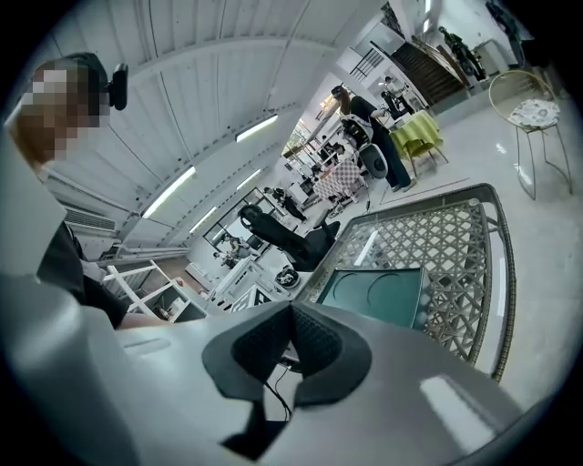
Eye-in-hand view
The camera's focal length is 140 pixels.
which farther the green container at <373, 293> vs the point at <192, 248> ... The point at <192, 248>.
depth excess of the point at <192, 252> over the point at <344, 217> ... 1.58 m.
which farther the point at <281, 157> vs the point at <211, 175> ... The point at <281, 157>.
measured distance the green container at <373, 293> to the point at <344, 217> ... 2.30 m.
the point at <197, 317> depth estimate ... 1.80 m.
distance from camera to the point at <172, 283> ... 1.82 m.
